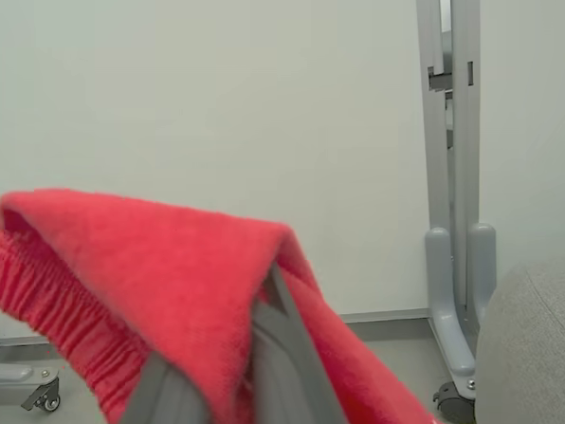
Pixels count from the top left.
1. Estimate the distance between the camera and the point at (491,48). (Unit: centimeters) Reply in plain English.
Along the camera's viewing axis, the point at (491,48) is 70.1 centimeters out.
2. Check whether the distance from the camera to the point at (294,178) is below 200 centimeters. Reply YES or NO.
YES
3. farther from camera: the point at (533,6) than the point at (335,270)? Reply YES or NO.
NO
4. How far away from the viewer does the point at (134,137) sit in centimeters? Reply in plain English.
The range from the camera to the point at (134,137) is 77.5 centimeters.
5. How far does the camera sit from the point at (290,24) in centimeters? Reply in plain English.
From the lens, the point at (290,24) is about 70.3 centimeters away.
6. How far off is the point at (319,26) from whoever took this picture in centimeters? Reply in plain English.
The point at (319,26) appears at a camera distance of 70.3 centimeters.
7. Length of the straight line joining the point at (335,270) and the point at (134,137) in centimeters? Reply in plain English.
The segment joining the point at (335,270) and the point at (134,137) has a length of 42.5 centimeters.
8. Taking depth into account, what's the distance between the point at (294,178) and the point at (491,48) in centimeters? Reply in plain English.
The 3D distance between the point at (294,178) and the point at (491,48) comes to 34.0 centimeters.
